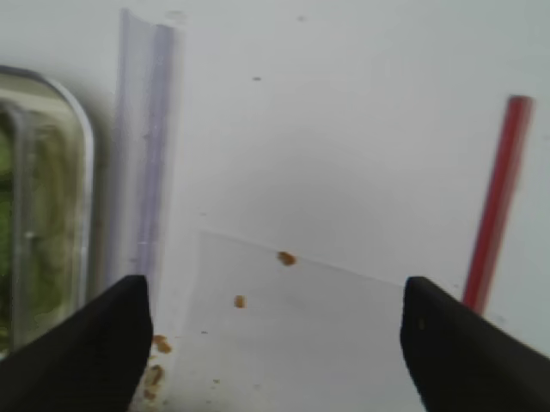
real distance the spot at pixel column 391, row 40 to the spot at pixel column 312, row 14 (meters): 0.038
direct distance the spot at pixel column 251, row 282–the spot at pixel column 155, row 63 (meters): 0.118
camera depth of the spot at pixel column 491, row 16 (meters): 0.190
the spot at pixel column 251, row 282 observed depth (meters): 0.217
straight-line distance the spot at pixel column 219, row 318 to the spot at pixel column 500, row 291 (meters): 0.142
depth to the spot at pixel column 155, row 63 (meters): 0.201
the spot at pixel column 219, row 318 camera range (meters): 0.221
